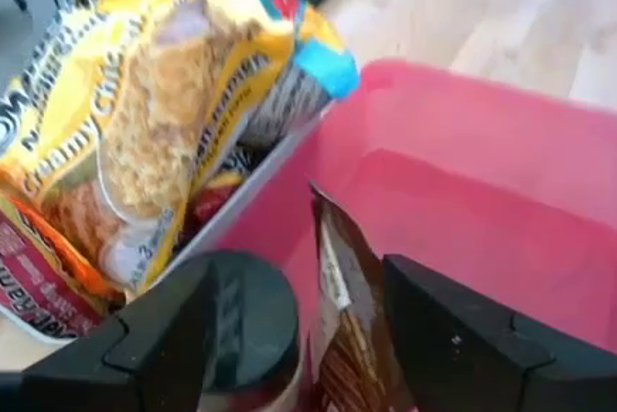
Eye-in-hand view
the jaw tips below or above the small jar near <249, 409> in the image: above
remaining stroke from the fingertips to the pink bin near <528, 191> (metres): 0.178
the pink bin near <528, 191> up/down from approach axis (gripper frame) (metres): down 0.045
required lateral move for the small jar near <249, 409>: left
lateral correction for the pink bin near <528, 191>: right
